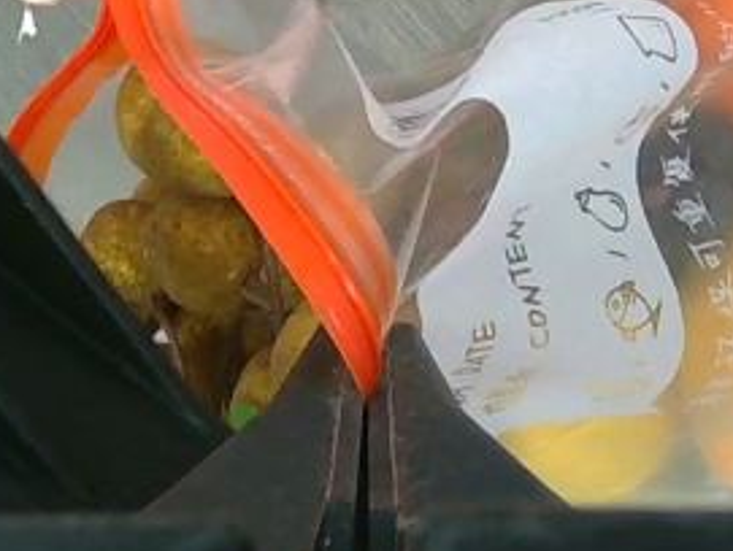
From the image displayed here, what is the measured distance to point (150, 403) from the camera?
152mm

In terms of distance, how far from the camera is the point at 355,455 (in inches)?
3.89

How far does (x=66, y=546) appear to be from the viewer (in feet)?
0.12

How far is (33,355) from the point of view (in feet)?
0.47

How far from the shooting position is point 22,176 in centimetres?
14.5

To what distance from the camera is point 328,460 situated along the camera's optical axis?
0.09 metres

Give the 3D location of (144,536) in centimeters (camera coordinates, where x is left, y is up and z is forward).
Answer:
(0.7, -0.9, 3.6)

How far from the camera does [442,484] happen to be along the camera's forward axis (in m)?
0.09

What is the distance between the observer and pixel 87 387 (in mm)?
146

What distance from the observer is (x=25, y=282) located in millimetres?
148
